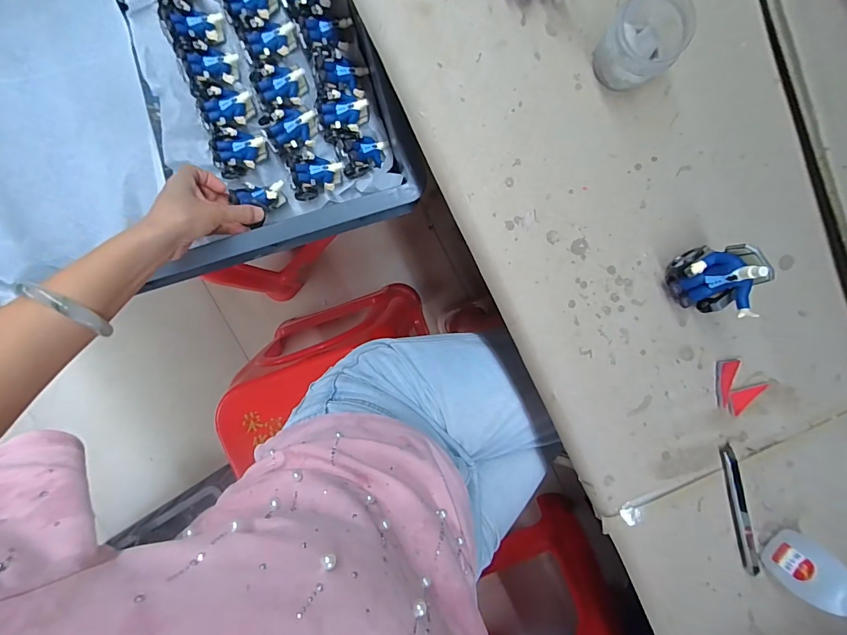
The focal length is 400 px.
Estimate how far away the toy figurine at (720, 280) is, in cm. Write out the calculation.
Edges: (665, 276), (775, 276)
Actual size across the line of sight ≈ 8.4 cm
Size in pixels = 775 − 665 = 110 px
Distance from the camera = focal length × actual size ÷ size in pixels = 400 × 8.4 ÷ 110 = 30.5 cm
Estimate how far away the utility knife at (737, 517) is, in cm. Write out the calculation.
Edges: (724, 443), (753, 576)
Actual size across the line of sight ≈ 11.9 cm
Size in pixels = √((753 − 724)² + (576 − 443)²) = 136 px
Distance from the camera = focal length × actual size ÷ size in pixels = 400 × 11.9 ÷ 136 = 35.0 cm
